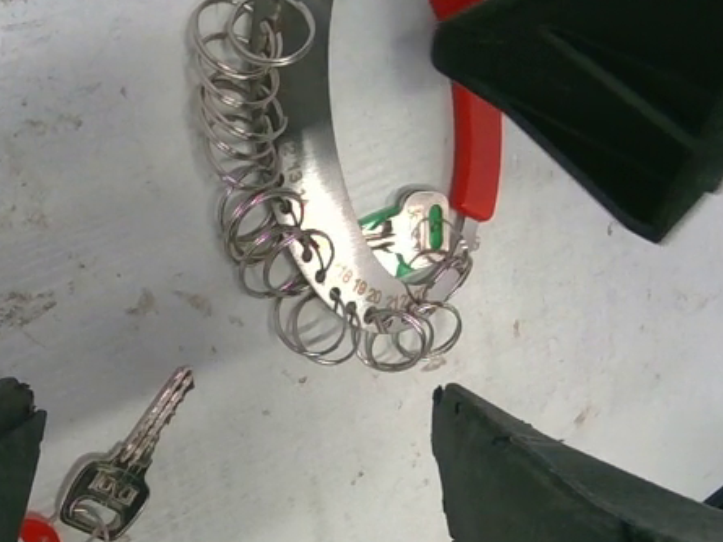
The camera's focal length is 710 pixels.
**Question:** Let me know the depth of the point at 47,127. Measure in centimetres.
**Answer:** 16.0 cm.

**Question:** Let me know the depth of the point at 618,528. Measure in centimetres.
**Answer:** 7.7 cm.

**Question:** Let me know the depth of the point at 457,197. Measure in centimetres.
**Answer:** 24.5 cm.

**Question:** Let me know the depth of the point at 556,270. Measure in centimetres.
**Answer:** 28.8 cm.

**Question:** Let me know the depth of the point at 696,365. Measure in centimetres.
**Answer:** 37.0 cm.

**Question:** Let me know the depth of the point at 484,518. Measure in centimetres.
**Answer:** 11.5 cm.

